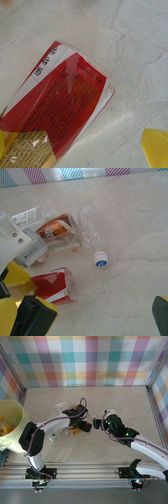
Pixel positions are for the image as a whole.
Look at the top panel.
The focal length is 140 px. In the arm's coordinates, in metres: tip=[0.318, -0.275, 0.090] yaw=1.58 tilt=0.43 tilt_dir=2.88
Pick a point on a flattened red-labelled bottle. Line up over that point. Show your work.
Flattened red-labelled bottle: pixel (63, 112)
Spot straight below the gripper: (71, 133)
Gap right in the image ~ -0.007 m
Gap up in the image ~ 0.016 m
Image right, in the arm's axes = (cos(yaw), sin(yaw)) = (cos(1.58), sin(1.58)) = (-0.009, 1.000)
Image up, in the arm's axes = (-sin(yaw), cos(yaw)) = (-1.000, -0.009)
Move = gap right * image right + gap up * image up = -0.007 * (-0.009, 1.000) + 0.016 * (-1.000, -0.009) = (-0.016, -0.007) m
Target = tip + move = (0.318, -0.275) + (-0.016, -0.007) = (0.302, -0.282) m
Distance to move = sqrt((-0.016)**2 + (-0.007)**2) = 0.017 m
Already lined up (within 0.02 m)? 0.017 < 0.02, so yes
